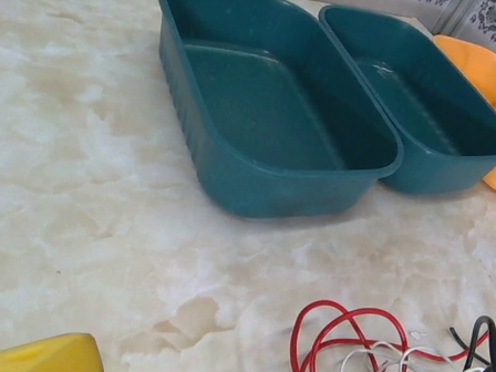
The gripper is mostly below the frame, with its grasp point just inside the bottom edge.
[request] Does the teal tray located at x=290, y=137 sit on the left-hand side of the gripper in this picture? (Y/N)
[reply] Y
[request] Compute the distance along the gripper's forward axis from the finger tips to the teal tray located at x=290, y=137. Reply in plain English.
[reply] 315 millimeters.
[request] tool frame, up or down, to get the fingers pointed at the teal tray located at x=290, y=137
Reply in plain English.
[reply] It's down.
